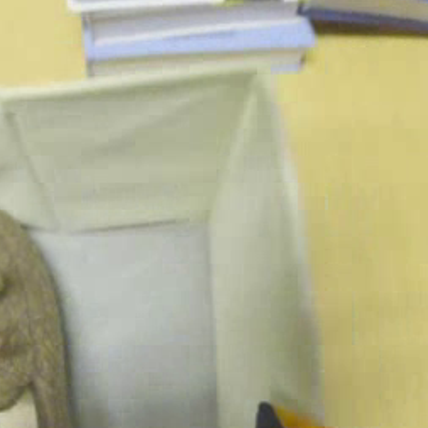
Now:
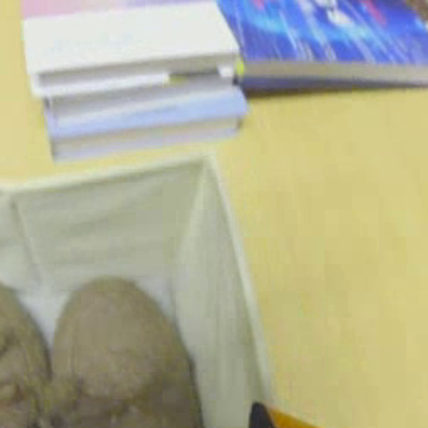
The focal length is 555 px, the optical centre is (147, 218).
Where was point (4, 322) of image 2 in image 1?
[6, 261]
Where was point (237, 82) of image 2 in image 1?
[303, 10]
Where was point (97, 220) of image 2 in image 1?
[117, 146]
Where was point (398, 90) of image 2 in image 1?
out of view
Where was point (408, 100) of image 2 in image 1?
out of view
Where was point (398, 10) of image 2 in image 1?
out of view
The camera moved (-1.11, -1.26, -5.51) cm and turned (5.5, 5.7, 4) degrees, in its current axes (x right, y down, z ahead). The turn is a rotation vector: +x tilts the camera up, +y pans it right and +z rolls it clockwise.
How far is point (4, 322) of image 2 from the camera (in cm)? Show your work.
Match in image 1: (6, 261)
Lens distortion: too large to triangulate
Depth by eye ≈ 32.8 cm
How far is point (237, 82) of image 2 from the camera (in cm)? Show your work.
Match in image 1: (303, 10)
Lens distortion: too large to triangulate
Depth by eye ≈ 45.9 cm
